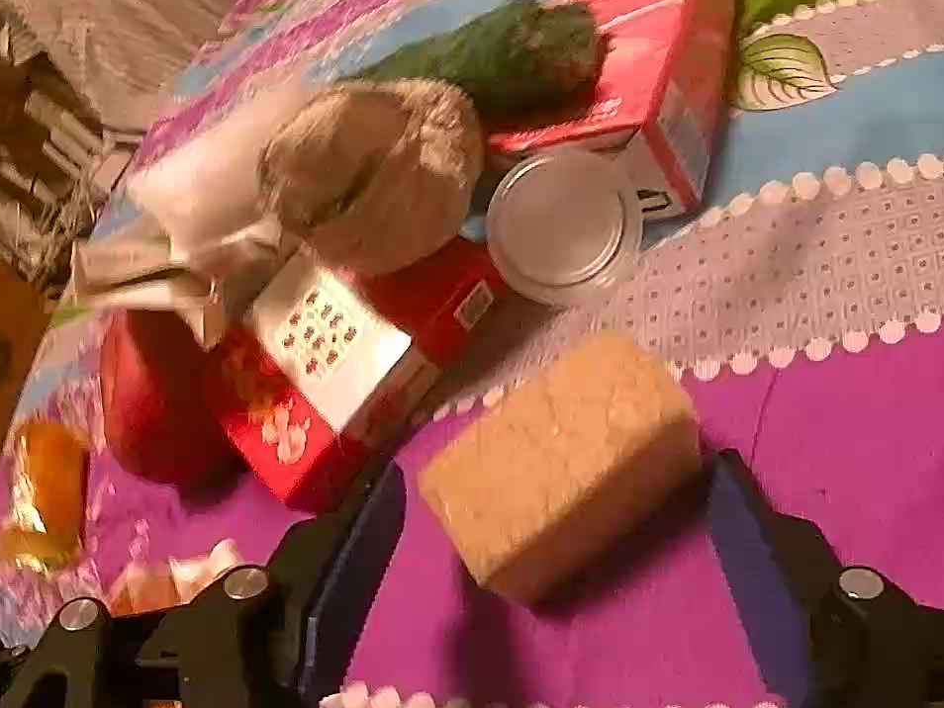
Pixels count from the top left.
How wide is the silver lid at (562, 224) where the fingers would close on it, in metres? 0.042 metres
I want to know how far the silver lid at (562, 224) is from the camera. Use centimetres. 15.9 centimetres
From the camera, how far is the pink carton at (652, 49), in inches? 6.2 inches
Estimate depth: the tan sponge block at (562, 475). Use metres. 0.106 metres
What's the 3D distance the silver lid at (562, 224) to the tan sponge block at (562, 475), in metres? 0.074 metres
